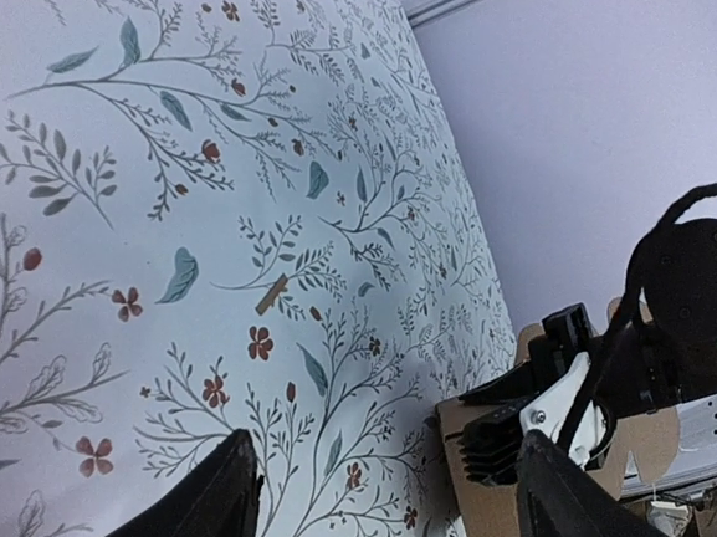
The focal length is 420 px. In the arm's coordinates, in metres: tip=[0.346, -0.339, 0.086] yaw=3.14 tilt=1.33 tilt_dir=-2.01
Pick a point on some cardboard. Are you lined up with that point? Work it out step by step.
Cardboard: pixel (493, 526)
Where the gripper would land if lowered vertically: (179, 453)
Gap right in the image ~ 0.197 m
Gap up in the image ~ -0.028 m
Image right, in the arm's axes = (cos(yaw), sin(yaw)) = (cos(3.14), sin(3.14)) = (-1.000, 0.002)
Image up, in the arm's axes = (-sin(yaw), cos(yaw)) = (-0.002, -1.000)
Move = gap right * image right + gap up * image up = 0.197 * (-1.000, 0.002) + (-0.028) * (-0.002, -1.000) = (-0.197, 0.028) m
Target = tip + move = (0.346, -0.339) + (-0.197, 0.028) = (0.149, -0.311) m
Length of the move = sqrt((-0.197)**2 + 0.028**2) = 0.199 m
Lined up (within 0.02 m)? 0.199 >= 0.02, so no
